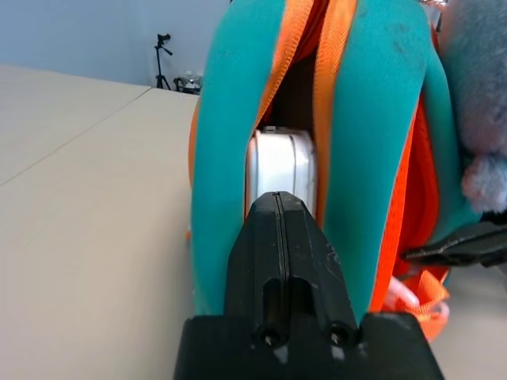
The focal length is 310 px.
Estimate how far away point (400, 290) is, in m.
0.17
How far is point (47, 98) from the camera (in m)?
0.60
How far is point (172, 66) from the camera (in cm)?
231.8
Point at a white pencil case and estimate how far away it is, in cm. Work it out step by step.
Location: (281, 162)
Edges: (245, 169), (316, 171)
Size in the image = √((316 - 245)² + (171 - 169)²) = 71 px
Actual size ≈ 2.5 cm
Distance from the camera = focal length × actual size / size in the image = 310 × 2.5 / 71 = 10.9 cm
